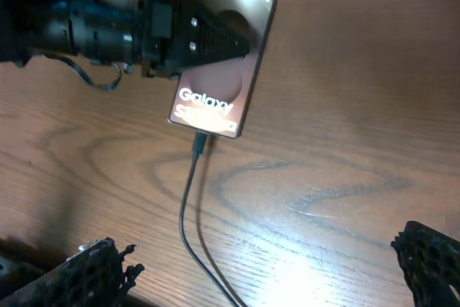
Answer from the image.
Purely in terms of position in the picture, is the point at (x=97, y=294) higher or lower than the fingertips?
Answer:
lower
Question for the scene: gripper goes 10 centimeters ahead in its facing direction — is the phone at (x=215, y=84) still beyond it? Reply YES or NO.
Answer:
YES
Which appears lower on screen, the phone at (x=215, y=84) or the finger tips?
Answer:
the finger tips
